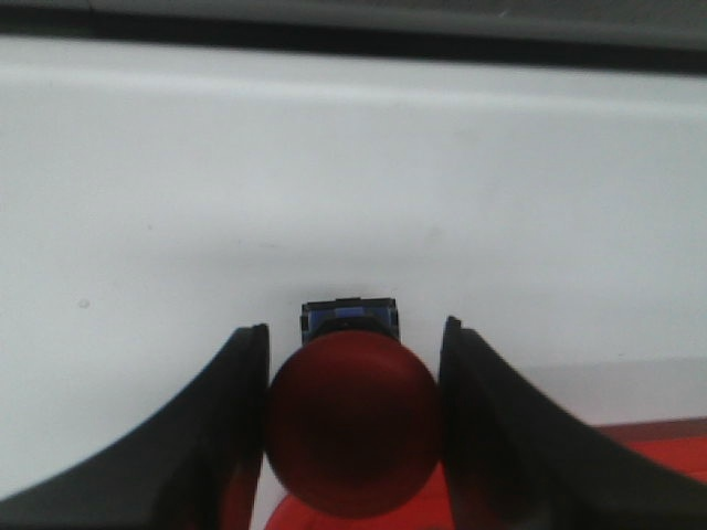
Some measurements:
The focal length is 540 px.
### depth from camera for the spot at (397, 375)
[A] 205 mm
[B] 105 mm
[B]

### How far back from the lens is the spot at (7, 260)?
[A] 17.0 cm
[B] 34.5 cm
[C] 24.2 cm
[C]

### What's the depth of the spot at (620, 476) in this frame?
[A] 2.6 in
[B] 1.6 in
[A]

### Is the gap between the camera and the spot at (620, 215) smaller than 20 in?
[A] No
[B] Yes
[B]

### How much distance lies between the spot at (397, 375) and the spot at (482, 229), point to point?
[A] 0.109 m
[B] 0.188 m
[B]

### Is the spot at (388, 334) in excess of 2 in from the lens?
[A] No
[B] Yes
[B]

